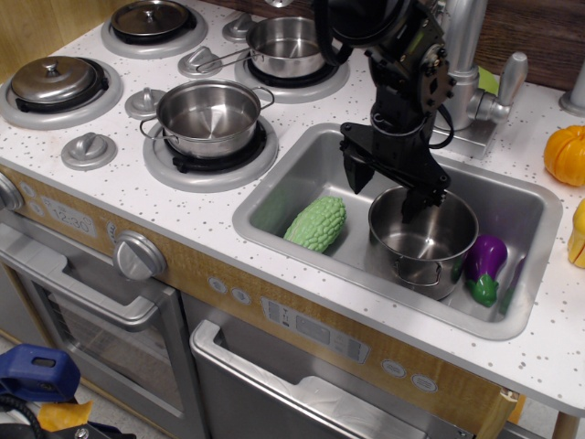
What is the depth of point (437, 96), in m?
0.386
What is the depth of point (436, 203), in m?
0.449
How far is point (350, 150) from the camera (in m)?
0.471
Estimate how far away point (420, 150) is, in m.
0.448
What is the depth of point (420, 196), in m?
0.442
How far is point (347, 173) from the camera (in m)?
0.489
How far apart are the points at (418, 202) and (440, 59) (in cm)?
13.0
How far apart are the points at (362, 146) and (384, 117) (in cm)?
5.0
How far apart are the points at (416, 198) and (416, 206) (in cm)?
1.1
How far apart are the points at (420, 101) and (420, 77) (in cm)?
2.4
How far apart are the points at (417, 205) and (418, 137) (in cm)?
5.6
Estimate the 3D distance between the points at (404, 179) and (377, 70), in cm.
10.3
